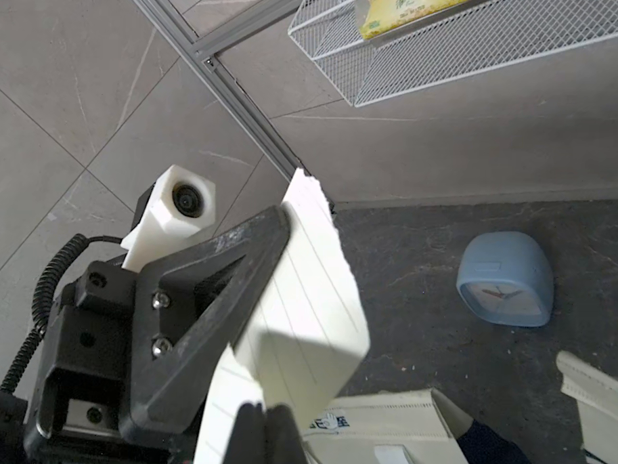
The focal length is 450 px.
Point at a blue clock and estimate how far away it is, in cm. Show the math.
Pixel: (505, 275)
Endpoints: (504, 232), (504, 324)
Span in the image = 324 - 232 = 92 px
Real span ≈ 10.5 cm
Depth = focal length * real span / span in the image = 450 * 10.5 / 92 = 51.4 cm
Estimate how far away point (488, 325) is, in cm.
58.3
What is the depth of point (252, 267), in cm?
15.5
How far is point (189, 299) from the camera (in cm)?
18.6
